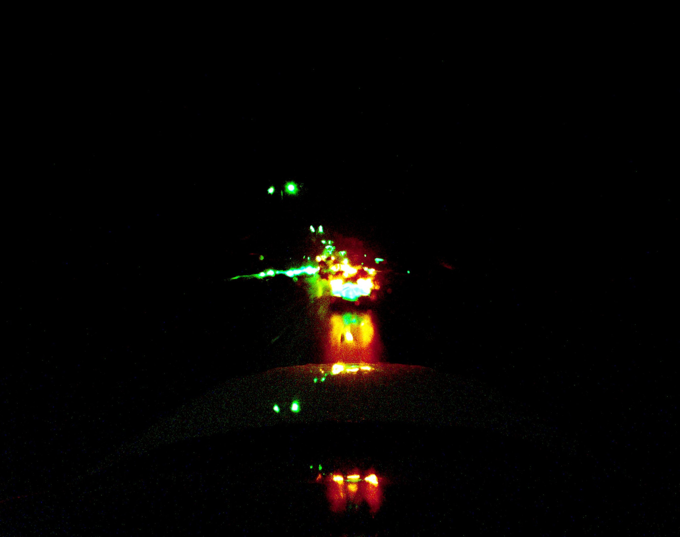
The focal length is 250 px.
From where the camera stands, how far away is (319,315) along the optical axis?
7.91 m

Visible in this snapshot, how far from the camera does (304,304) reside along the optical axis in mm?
10371

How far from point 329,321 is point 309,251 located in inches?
2028

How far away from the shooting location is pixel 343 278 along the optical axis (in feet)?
32.6

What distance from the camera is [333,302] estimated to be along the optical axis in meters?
10.00

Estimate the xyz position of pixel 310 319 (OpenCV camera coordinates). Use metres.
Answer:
(-1.00, 1.51, 7.35)

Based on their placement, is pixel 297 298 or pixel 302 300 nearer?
pixel 302 300

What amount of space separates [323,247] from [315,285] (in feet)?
28.5

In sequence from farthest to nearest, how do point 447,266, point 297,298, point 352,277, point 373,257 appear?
point 373,257 > point 447,266 > point 297,298 > point 352,277

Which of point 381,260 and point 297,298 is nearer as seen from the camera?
point 297,298

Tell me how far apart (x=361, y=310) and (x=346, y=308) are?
0.55 meters

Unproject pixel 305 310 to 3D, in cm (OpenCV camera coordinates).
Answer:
(-141, 154, 907)

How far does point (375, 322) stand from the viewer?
22.2 ft

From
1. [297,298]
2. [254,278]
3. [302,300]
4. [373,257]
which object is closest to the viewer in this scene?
[302,300]

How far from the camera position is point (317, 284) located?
57605 mm

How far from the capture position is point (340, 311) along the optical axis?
334 inches

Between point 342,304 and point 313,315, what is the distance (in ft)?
7.52

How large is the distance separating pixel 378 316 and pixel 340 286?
2558mm

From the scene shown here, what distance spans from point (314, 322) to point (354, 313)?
1.63 m

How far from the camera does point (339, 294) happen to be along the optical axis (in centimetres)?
981

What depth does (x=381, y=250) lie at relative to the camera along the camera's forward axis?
54.5m

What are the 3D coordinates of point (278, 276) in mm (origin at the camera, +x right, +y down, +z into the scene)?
(-6283, 911, 24068)
